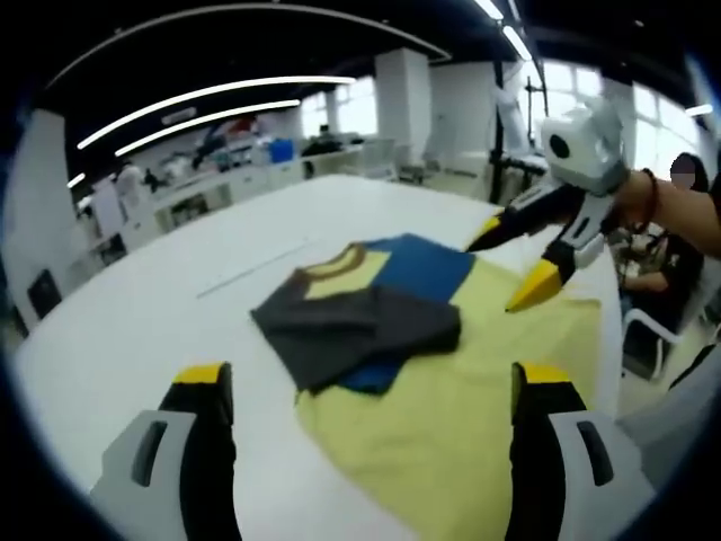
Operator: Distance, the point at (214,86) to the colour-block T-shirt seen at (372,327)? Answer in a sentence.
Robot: The straight-line distance between the point at (214,86) and the colour-block T-shirt seen at (372,327) is 5264 mm.
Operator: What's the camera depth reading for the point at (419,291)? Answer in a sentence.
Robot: In this image, the depth of the point at (419,291) is roughly 318 mm.
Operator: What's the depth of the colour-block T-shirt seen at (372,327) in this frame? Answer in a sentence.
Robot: In camera coordinates, the colour-block T-shirt seen at (372,327) has a depth of 266 mm.
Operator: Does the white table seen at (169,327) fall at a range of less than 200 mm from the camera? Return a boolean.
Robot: false
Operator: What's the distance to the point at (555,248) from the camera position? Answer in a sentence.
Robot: Along the camera's viewing axis, the point at (555,248) is 142 mm out.
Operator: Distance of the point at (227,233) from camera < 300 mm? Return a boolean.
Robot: false
